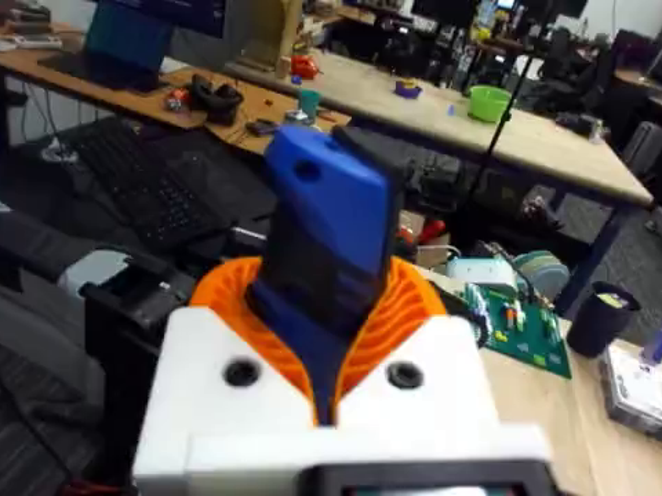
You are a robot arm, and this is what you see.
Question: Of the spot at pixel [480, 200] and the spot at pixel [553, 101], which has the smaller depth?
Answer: spot at pixel [480, 200]

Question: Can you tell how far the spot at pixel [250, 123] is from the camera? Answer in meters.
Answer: 1.56

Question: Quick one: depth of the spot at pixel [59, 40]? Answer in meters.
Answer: 1.81

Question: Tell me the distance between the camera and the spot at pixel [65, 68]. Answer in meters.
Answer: 1.61

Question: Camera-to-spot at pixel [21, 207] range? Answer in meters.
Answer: 1.43

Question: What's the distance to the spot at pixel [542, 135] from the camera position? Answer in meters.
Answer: 2.50

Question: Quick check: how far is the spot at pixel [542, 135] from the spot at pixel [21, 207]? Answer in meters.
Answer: 2.25

